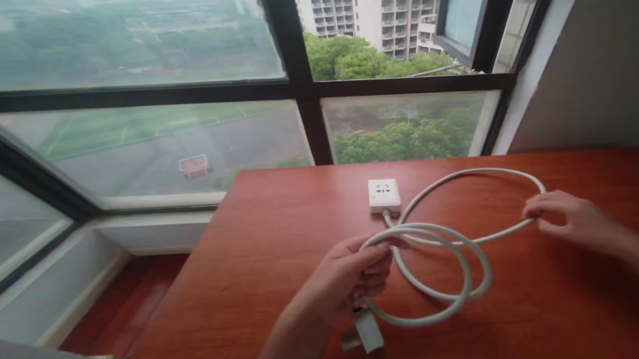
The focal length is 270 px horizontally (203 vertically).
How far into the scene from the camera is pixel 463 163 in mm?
596

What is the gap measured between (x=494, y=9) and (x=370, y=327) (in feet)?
2.53

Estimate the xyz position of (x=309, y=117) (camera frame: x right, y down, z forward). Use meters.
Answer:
(-0.028, -0.218, 0.711)

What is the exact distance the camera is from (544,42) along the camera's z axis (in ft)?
1.42

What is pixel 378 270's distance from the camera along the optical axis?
0.32 m

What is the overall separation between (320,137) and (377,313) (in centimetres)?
57.1

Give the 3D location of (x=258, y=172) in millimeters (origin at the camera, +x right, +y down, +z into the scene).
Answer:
(-129, -22, 629)

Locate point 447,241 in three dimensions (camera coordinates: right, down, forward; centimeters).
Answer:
(14.8, 9.5, 31.3)

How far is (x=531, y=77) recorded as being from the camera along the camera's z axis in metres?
0.50

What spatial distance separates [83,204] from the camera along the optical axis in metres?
1.19

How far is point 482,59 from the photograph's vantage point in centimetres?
56.2

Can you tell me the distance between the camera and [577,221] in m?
0.30

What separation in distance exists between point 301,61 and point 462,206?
515mm

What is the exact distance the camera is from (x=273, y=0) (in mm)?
467

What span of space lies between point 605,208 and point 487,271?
30.8 cm

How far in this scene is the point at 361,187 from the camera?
1.870 feet

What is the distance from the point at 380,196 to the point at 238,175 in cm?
31.8
